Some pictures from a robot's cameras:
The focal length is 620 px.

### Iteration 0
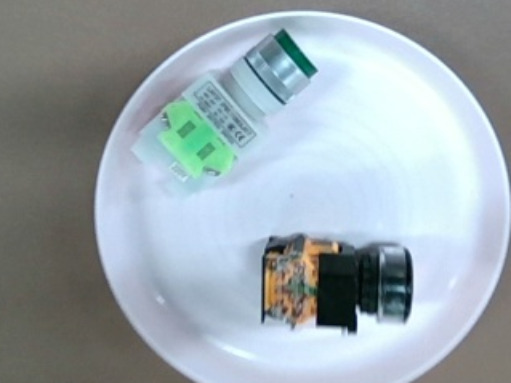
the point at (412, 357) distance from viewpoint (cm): 29.4
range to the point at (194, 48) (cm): 26.0
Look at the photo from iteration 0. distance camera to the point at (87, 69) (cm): 28.4

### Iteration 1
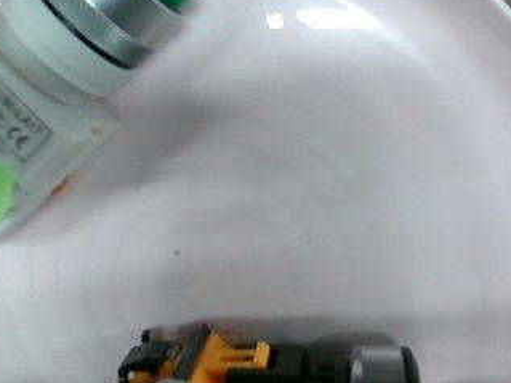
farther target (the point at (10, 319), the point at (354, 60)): point at (10, 319)

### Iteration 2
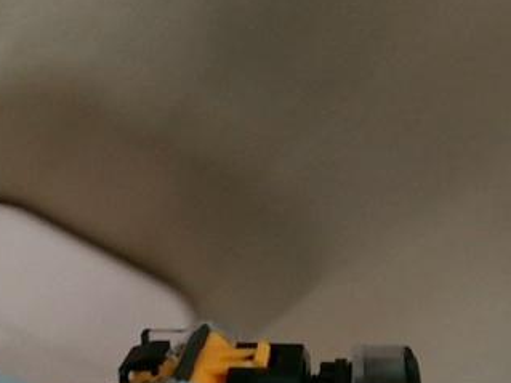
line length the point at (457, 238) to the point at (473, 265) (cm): 3.0
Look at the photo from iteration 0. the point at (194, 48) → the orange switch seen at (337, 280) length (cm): 11.7
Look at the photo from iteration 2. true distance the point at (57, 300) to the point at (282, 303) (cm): 16.6
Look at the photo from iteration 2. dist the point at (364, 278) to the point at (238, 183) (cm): 12.1
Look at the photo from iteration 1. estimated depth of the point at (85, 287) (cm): 15.5
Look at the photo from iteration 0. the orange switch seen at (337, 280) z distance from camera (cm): 27.4
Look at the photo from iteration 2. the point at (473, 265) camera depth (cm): 42.5
